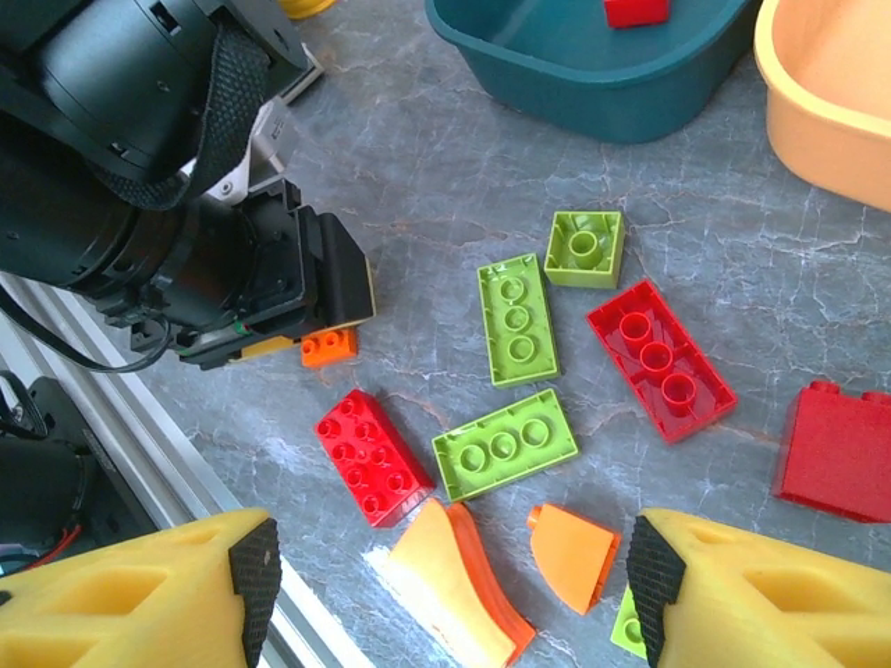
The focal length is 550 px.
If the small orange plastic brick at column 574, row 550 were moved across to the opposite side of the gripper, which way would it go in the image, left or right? left
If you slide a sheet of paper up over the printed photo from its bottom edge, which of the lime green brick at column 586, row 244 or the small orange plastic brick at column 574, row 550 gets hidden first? the small orange plastic brick
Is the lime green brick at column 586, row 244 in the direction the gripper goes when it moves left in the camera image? no
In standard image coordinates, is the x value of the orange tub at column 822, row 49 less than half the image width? no
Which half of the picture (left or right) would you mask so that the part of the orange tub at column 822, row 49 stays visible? left
